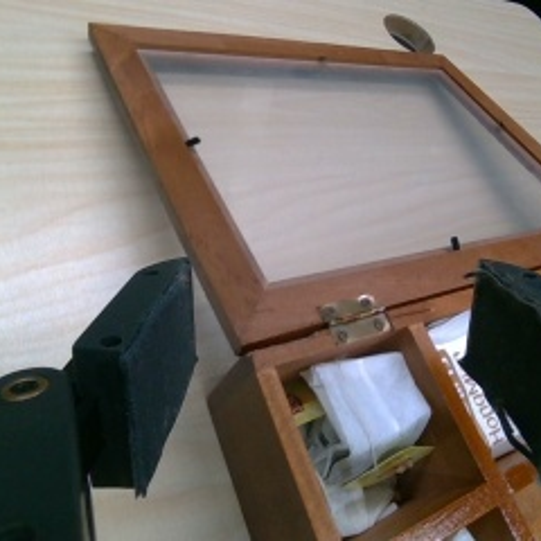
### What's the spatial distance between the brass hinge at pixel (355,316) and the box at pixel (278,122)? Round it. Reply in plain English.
Estimated: 15 centimeters.

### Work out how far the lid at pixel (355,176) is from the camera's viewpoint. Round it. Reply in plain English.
28 centimeters from the camera.

